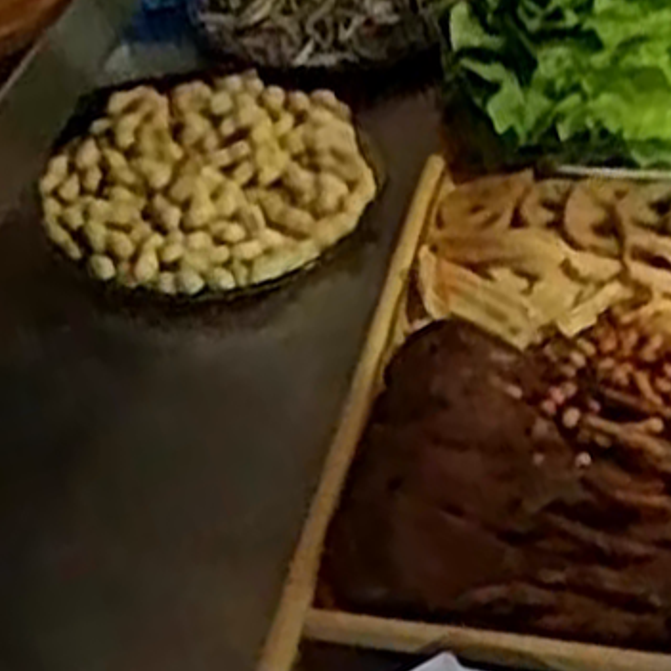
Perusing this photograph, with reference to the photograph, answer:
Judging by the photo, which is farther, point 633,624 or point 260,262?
point 260,262

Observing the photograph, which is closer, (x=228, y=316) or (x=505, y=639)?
(x=505, y=639)

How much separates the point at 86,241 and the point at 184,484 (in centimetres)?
13.3

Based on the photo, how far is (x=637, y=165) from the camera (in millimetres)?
759

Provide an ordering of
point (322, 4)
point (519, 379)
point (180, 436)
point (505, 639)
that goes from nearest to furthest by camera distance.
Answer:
point (505, 639) < point (519, 379) < point (180, 436) < point (322, 4)

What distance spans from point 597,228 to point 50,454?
28.6cm

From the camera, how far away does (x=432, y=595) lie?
58.3 cm

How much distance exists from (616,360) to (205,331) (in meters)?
0.209

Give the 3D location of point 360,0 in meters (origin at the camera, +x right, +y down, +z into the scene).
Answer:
(0.015, -0.202, 0.925)

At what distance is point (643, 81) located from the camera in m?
0.763

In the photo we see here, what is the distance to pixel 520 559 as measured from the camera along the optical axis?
593 millimetres

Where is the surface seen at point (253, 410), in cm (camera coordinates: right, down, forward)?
(-4.1, 3.7, 75.0)

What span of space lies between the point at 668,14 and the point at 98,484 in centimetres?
37.7

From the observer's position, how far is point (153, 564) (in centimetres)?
74.0

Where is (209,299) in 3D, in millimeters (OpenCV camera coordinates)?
(-62, -18, 748)

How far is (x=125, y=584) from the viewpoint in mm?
737

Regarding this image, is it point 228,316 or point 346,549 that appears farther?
point 228,316

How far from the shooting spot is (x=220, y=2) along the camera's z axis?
94.0cm

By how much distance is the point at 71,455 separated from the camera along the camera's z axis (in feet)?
2.375

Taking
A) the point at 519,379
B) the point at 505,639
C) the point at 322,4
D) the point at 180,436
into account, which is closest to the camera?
the point at 505,639

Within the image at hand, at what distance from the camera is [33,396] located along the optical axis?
723mm

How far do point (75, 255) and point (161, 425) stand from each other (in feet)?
0.330

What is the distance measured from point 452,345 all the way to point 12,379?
0.211 meters
